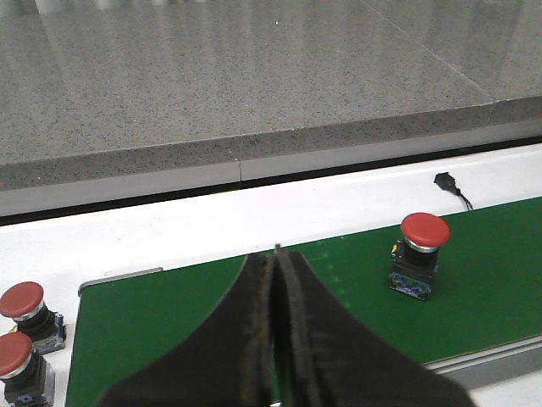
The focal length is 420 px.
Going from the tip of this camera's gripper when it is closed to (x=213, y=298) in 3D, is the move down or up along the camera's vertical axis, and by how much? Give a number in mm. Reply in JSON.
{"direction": "down", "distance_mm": 71}

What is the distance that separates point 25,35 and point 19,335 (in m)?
0.730

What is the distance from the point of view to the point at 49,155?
1.715 feet

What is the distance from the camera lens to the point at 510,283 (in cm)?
39.6

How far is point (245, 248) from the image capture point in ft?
1.731

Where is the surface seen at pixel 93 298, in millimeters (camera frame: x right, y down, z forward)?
(-164, 104, 388)

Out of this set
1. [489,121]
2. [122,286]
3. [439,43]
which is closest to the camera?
[122,286]

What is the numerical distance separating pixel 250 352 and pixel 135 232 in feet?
1.696

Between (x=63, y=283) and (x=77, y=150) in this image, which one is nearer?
(x=63, y=283)

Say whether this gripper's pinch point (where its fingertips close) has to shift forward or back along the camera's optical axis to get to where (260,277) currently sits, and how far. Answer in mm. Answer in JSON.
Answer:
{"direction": "back", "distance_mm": 22}

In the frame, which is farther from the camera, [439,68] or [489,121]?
[439,68]

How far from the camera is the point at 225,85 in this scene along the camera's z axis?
0.670 metres

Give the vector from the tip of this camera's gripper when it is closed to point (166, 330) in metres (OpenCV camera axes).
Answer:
(-0.091, 0.092, 0.248)

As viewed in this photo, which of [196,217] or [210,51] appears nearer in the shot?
[196,217]

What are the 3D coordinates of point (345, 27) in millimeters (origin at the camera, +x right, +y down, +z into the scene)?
(152, -325, 860)

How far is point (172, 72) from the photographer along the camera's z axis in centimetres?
71.0

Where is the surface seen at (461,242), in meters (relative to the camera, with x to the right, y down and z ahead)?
(0.194, 0.057, 0.429)

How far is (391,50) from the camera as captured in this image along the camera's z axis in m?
0.760

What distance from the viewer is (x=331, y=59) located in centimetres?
74.2

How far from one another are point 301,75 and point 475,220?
14.51 inches

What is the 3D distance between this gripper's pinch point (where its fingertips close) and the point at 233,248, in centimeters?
41.7

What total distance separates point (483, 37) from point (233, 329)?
86.5 cm

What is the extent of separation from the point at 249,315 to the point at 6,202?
586 mm

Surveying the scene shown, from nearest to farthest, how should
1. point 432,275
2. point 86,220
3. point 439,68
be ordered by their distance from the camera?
point 432,275
point 86,220
point 439,68

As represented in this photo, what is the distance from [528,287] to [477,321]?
0.244ft

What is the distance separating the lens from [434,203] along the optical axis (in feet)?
1.903

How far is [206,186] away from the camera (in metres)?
0.609
